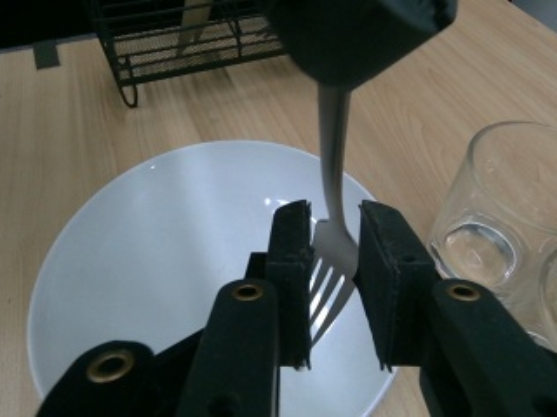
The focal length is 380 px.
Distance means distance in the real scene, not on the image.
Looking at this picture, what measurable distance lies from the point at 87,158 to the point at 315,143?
6.92 inches

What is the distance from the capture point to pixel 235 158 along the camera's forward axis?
266 millimetres

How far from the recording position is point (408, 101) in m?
0.334

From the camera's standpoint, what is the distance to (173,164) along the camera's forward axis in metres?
0.261

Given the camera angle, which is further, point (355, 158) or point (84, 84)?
point (84, 84)

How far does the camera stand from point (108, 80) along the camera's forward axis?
35.3cm

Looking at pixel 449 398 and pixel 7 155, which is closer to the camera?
pixel 449 398

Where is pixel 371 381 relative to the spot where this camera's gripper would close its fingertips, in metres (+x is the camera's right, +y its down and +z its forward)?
(0.028, 0.074, 0.064)

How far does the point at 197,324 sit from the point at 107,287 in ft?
0.184

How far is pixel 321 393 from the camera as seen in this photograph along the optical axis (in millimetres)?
181

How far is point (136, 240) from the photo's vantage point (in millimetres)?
237

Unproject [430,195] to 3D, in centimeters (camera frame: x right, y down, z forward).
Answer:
(11.2, -1.0, 26.9)

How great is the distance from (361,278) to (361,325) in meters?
0.109

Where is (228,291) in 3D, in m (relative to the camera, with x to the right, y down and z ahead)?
(-0.009, 0.016, 0.072)

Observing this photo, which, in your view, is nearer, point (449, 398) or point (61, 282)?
point (449, 398)

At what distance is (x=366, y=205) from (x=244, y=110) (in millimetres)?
245

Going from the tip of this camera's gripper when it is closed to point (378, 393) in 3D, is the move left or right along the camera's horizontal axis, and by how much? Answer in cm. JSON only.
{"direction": "right", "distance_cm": 3.0}

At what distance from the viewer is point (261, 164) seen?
0.265 metres

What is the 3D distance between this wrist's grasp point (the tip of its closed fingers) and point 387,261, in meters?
0.034

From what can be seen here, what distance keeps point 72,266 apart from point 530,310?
0.257 meters

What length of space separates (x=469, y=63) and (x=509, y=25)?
0.108 meters

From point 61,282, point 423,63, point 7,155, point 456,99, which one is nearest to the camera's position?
point 61,282

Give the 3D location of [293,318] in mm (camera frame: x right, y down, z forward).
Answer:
(3, 23, 78)

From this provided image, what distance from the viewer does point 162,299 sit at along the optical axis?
21.8cm

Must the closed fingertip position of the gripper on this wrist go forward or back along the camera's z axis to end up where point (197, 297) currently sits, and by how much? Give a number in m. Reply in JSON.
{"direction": "forward", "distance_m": 0.107}

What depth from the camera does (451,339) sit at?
0.198 feet

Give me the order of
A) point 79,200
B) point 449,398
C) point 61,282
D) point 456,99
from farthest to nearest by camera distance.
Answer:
point 456,99 > point 79,200 > point 61,282 > point 449,398
